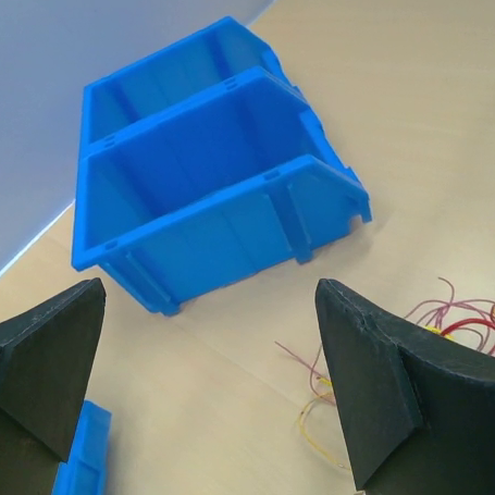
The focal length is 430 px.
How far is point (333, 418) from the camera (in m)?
0.303
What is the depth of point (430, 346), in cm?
8.5
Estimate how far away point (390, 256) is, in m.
0.365
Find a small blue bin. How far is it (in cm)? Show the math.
Position in the image: (224, 49)
Endpoints: (83, 111), (270, 46)
Size in the image = sqrt((270 - 83)^2 + (111 - 46)^2) = 198 px
Actual size ≈ 24.4 cm
Depth = focal length * actual size / size in the image = 430 * 24.4 / 198 = 53.0 cm
